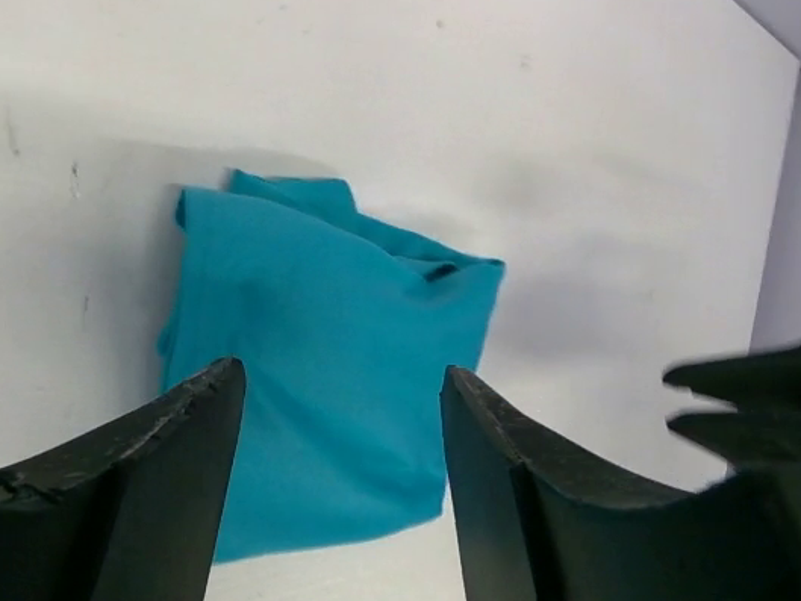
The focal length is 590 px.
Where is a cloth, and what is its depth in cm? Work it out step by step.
Location: (344, 311)
Edges: (299, 548), (347, 185)
Apparent span = √((347 − 299)² + (548 − 185)²) = 366 px
Real span ≈ 19.6 cm
Distance = focal length × real span ÷ apparent span = 590 × 19.6 ÷ 366 = 31.6 cm
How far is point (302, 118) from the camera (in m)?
0.299
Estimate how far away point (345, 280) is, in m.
0.281
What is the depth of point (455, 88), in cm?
36.1
